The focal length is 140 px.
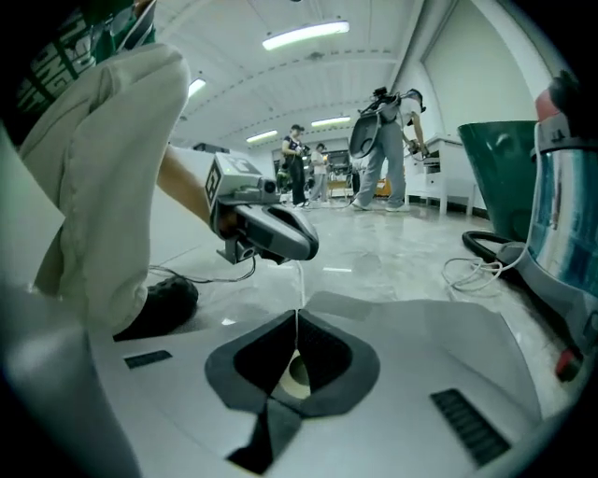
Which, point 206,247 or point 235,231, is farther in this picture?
point 206,247

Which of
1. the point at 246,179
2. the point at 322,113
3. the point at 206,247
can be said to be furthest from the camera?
the point at 322,113

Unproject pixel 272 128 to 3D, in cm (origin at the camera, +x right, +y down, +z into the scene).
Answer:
(-93.3, -388.9, 401.8)

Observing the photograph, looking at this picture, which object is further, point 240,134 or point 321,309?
point 240,134

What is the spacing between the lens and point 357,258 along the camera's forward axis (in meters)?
0.41

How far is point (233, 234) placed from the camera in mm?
185

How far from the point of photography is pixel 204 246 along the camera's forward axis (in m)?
0.68

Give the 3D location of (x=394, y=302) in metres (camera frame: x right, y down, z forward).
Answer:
(0.167, 0.106, 0.213)

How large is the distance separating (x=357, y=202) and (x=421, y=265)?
1.24 meters

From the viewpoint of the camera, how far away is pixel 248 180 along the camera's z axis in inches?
7.09

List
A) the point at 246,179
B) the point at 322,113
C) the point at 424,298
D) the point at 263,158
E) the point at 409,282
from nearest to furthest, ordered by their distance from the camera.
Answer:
the point at 246,179 < the point at 424,298 < the point at 409,282 < the point at 322,113 < the point at 263,158

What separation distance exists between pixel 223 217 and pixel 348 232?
0.60 metres

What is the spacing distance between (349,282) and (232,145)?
20.940 ft

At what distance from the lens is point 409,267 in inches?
12.41

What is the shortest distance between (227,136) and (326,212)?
5.08 m

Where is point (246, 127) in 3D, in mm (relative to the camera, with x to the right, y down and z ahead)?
(-1736, -3740, 3698)

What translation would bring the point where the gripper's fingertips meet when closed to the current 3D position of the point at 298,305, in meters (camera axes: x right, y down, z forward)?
(0.005, 0.060, 0.136)

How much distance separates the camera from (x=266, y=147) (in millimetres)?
4843

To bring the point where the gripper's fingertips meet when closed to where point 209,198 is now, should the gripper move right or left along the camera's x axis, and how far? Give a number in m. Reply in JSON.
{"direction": "left", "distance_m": 0.120}

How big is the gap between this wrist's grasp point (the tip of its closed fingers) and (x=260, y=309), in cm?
16.4

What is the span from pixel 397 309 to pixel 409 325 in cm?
4.3

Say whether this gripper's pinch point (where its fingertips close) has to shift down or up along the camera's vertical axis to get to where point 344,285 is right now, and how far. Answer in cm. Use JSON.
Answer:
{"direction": "down", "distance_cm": 3.8}

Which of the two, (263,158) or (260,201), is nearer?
(260,201)

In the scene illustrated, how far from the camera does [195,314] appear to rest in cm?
22.5

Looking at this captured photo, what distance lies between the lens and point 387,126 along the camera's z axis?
0.90 meters

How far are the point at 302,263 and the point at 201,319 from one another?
11.02 inches

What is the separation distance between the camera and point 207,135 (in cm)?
355.7
